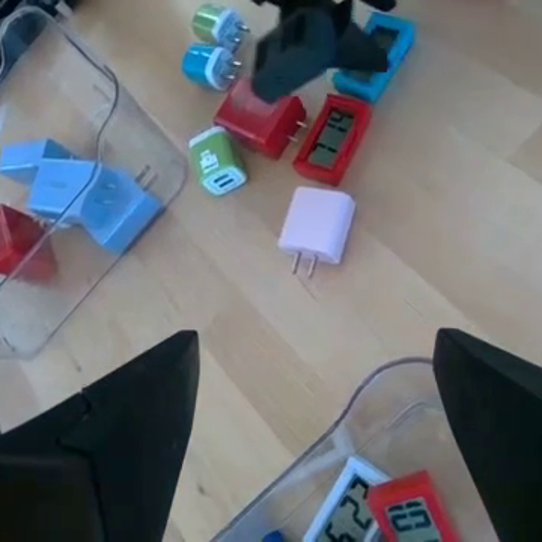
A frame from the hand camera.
**how much to move the arm left or right and up or down so it lines up with the red block located at (259, 122)
Report lengths in centimeters. Say it as you would aloud.**
Two centimetres to the left, then three centimetres up

**What is the distance that the fingertips are from the blue block located at (23, 155) in centimeters? Say it as you would aloud.**
Forty centimetres

**Checking alignment with the small red-framed digital clock located at (330, 145): does the arm go left or right?**
Right

**What is the current distance between the fingertips and the red clock located at (404, 502) in centimeters? Say it as you would aloud.**
Nineteen centimetres

**Advance the TCP 12 centimetres along its approach direction: would it remain short of the small red-framed digital clock located at (330, 145)? (Y/N)**
Y

